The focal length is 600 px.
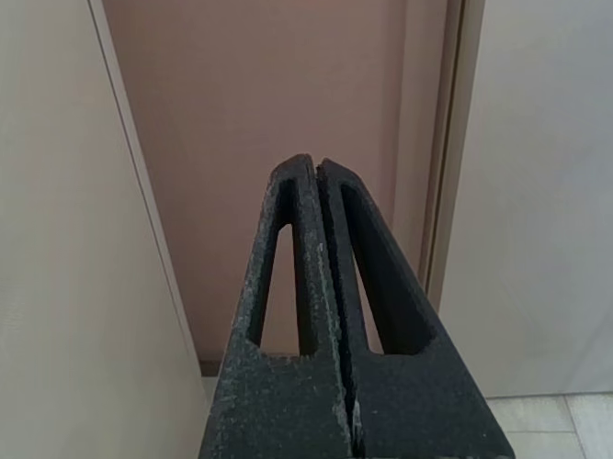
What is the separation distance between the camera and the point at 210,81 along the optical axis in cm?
56.9

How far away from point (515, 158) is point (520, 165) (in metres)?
0.010

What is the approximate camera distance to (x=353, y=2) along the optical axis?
51.4 cm

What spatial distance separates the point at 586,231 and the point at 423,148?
190 mm

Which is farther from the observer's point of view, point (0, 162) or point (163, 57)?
point (163, 57)

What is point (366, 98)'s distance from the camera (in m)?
0.577

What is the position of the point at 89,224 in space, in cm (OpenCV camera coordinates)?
(-14.7, -0.3, 39.1)

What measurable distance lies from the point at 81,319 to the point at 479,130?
1.214ft

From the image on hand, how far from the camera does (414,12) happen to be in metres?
0.508

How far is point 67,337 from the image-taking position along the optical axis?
0.354m

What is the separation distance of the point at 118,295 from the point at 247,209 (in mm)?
258

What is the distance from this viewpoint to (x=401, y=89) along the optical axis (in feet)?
1.859

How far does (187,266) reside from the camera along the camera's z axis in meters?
0.744

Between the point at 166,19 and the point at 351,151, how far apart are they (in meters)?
0.225

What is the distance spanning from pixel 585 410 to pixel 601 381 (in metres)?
0.044

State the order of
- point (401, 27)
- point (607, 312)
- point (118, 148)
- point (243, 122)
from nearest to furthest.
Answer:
1. point (118, 148)
2. point (401, 27)
3. point (243, 122)
4. point (607, 312)

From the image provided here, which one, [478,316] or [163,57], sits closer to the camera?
[163,57]

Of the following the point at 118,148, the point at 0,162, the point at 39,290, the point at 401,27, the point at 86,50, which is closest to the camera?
the point at 0,162

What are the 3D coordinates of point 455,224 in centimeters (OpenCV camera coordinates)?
(14.8, -0.6, 61.1)

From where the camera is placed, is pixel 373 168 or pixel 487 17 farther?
pixel 373 168

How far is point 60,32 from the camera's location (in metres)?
0.348

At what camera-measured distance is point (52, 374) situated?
1.096 feet

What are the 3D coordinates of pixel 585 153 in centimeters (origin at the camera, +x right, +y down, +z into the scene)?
(25.2, -6.9, 55.4)
